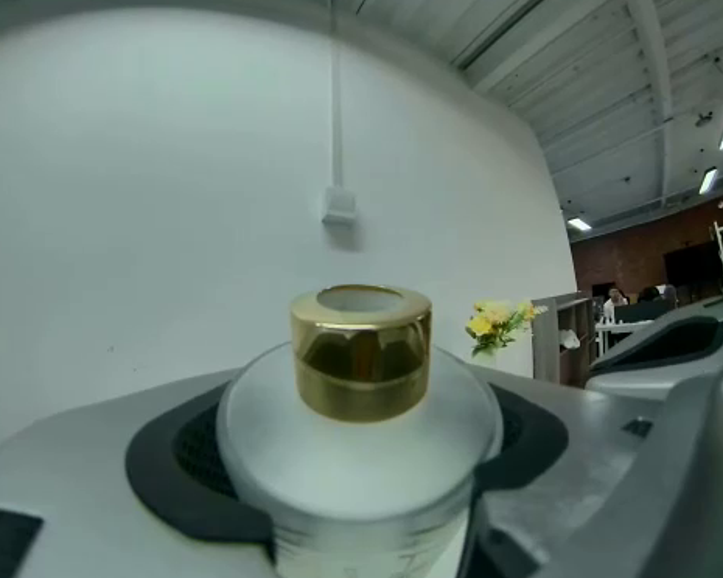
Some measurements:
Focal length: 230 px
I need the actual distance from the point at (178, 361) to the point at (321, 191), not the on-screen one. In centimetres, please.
Just about 54.2 cm.

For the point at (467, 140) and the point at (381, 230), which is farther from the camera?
My answer is the point at (467, 140).

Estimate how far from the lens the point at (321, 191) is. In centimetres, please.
Estimated at 60.0 cm.

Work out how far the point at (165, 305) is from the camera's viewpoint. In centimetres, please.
Approximately 42.3 cm.

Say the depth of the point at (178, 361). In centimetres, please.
I'd estimate 42.8 cm.

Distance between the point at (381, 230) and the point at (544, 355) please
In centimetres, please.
Estimated: 102.6 cm.

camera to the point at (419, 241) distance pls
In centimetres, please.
Roughly 74.5 cm.

